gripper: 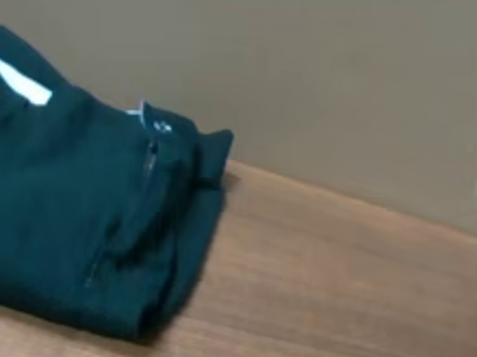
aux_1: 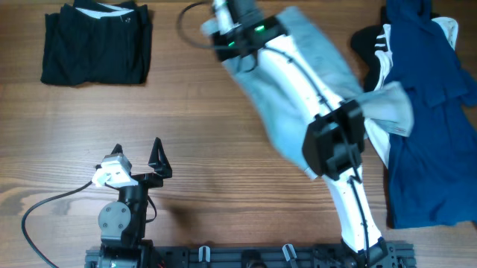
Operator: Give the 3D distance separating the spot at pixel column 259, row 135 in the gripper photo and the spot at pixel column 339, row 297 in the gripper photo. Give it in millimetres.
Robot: Approximately 191 mm
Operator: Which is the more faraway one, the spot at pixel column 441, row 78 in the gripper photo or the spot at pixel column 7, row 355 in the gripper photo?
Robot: The spot at pixel column 441, row 78 in the gripper photo
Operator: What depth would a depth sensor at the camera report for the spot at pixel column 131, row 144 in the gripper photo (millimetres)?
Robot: Approximately 484 mm
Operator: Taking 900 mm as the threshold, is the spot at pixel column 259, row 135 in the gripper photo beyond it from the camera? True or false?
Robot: False
